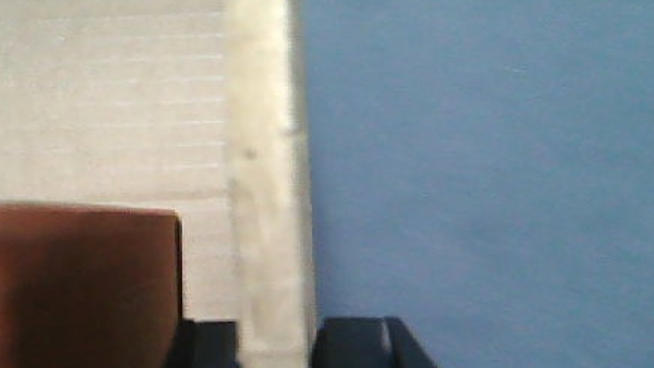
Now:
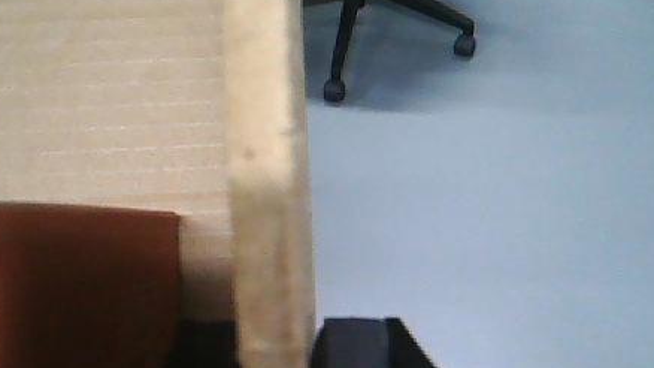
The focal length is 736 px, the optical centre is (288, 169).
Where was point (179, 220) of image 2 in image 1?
[179, 218]
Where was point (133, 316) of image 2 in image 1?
[130, 315]
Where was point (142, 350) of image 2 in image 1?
[139, 349]
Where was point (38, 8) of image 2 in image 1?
[37, 6]
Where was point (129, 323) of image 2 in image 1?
[125, 322]
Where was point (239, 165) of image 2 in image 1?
moved
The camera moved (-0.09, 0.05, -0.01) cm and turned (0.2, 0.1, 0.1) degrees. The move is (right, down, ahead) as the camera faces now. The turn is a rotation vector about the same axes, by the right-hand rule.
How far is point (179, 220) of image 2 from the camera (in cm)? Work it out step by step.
In image 1: (179, 218)
Lens distortion: small
Corrected for the turn = (179, 218) rotated by (-0.2, -0.1, -0.1) degrees = (178, 221)
Disparity in x = 178 - 179 = -1 px, too small to triangulate
Depth by eye: about 24.8 cm
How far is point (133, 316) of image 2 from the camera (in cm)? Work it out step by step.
In image 1: (130, 315)
Lens distortion: small
Corrected for the turn = (130, 315) rotated by (-0.2, -0.1, -0.1) degrees = (129, 318)
Disparity in x = 129 - 133 = -4 px, too small to triangulate
Depth by eye: about 16.5 cm
